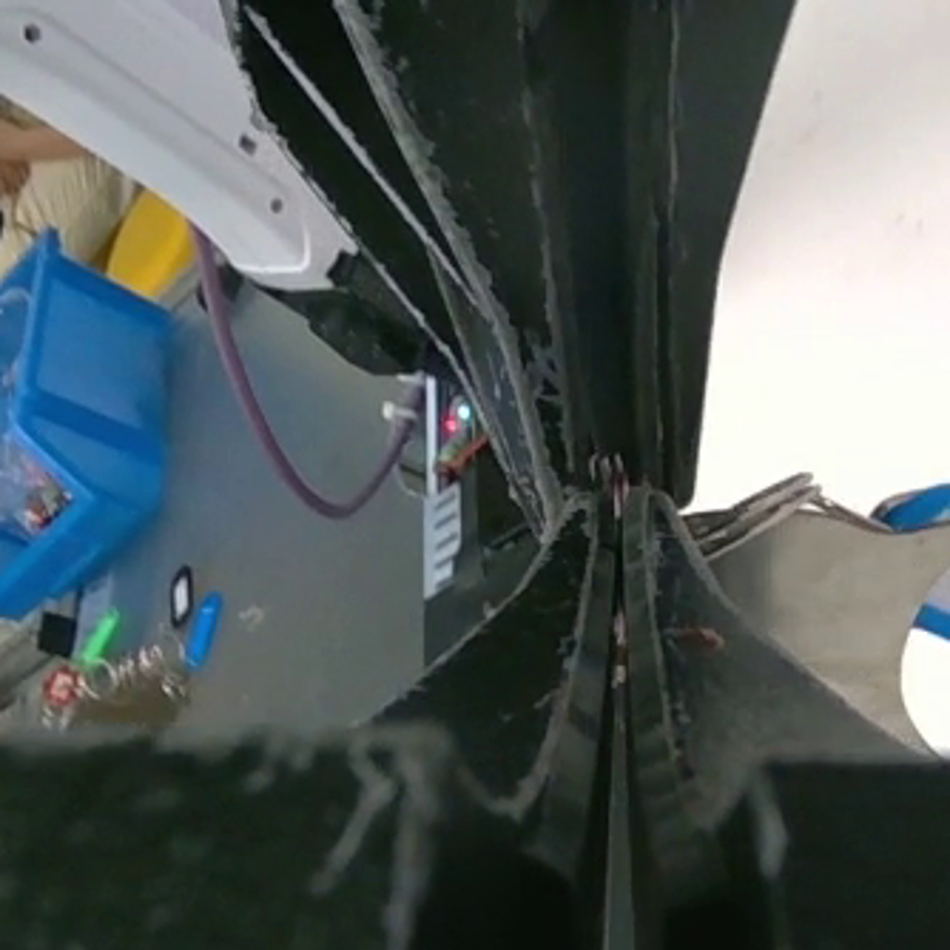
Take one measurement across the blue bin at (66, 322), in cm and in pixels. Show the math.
Physical size ≈ 25.4 cm
Edges: (11, 616), (87, 272)
Apparent size = √((87 − 11)² + (616 − 272)²) = 352 px
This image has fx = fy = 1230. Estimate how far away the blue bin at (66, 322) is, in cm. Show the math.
Depth = focal length × physical size / apparent size = 1230 × 25.4 / 352 = 88.8 cm
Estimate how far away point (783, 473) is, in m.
0.476
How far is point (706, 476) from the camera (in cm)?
50.5
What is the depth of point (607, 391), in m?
0.148
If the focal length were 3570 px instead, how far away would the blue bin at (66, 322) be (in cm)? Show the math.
Depth = focal length × physical size / apparent size = 3570 × 25.4 / 352 = 257.6 cm
